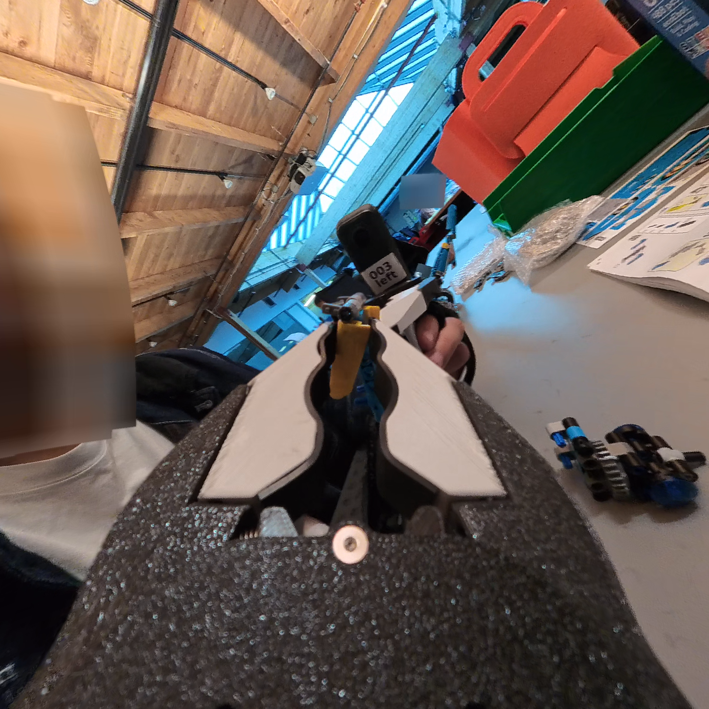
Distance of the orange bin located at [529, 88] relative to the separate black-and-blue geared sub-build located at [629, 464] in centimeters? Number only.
74
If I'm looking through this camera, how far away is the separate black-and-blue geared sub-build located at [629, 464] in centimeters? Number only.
14
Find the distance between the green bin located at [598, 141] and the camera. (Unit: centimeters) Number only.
42
